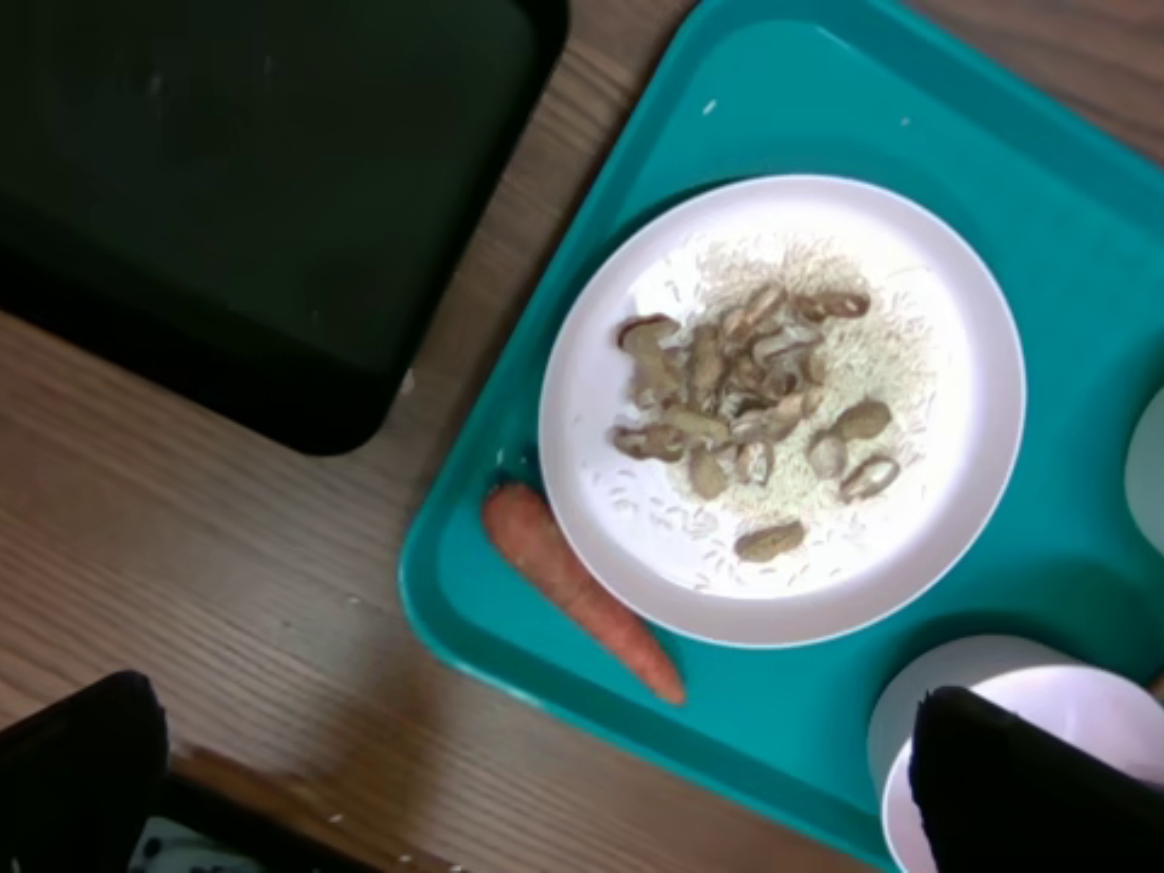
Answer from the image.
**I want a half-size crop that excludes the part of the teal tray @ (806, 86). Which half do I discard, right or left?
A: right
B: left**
A

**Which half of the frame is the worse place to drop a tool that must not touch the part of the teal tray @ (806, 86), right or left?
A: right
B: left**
A

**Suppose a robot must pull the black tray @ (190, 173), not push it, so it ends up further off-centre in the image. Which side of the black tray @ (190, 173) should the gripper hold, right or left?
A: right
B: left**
B

